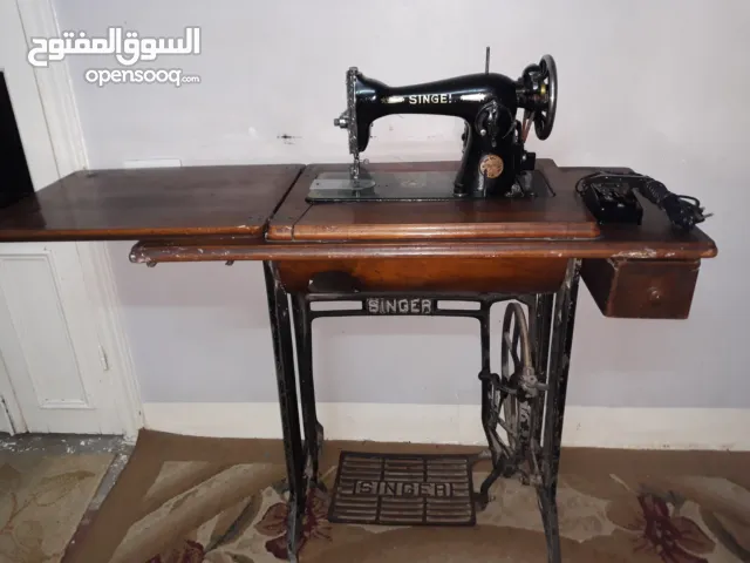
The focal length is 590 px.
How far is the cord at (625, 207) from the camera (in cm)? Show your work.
Edges: (583, 202), (712, 213)
Real size ≈ 22.4 cm
Size in pixels = √((712 − 583)² + (213 − 202)²) = 129 px
Distance from the camera = focal length × real size / size in pixels = 590 × 22.4 / 129 = 102.4 cm
